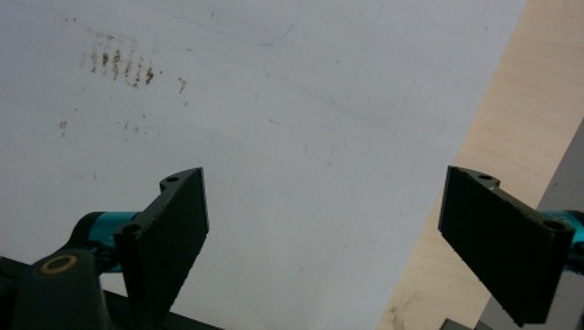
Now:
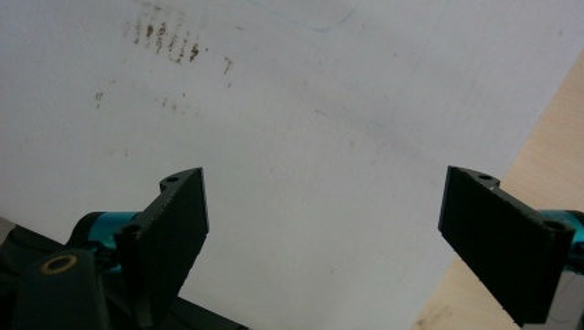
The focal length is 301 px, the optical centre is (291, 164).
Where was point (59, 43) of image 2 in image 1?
[19, 78]
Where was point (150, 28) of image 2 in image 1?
[106, 56]
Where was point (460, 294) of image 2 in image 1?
[427, 279]
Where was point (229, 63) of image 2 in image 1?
[183, 83]
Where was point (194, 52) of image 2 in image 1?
[150, 76]
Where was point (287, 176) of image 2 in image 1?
[249, 184]
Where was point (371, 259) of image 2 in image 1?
[337, 254]
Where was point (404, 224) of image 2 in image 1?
[364, 219]
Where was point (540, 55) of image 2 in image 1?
[470, 51]
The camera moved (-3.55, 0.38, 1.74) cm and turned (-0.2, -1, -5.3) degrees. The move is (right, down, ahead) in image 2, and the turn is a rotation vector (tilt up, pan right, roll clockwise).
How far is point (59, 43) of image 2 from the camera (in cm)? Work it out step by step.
Same point in image 1: (19, 78)
Lens distortion: small
Without the rotation = (19, 78) rotated by (0.2, 1, 5.3) degrees = (37, 54)
Parallax in x = 37 - 59 = -22 px
Pixels from centre = 37 - 291 = -254 px
Depth = (focal length × move right - pixels from centre × move ahead) / parallax = (301 × (-3.55) - (-254) × 1.74) / (-22) = (-1068.55 - (-441.96)) / (-22) = -626.59 / (-22) = 28.5 cm
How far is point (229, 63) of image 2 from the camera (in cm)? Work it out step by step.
Same point in image 1: (183, 83)
Lens distortion: small
Without the rotation = (183, 83) rotated by (0.2, 1, 5.3) degrees = (197, 73)
Parallax in x = 197 - 229 = -32 px
Pixels from centre = 197 - 291 = -94 px
Depth = (focal length × move right - pixels from centre × move ahead) / parallax = (301 × (-3.55) - (-94) × 1.74) / (-32) = (-1068.55 - (-163.56)) / (-32) = -904.99 / (-32) = 28.3 cm
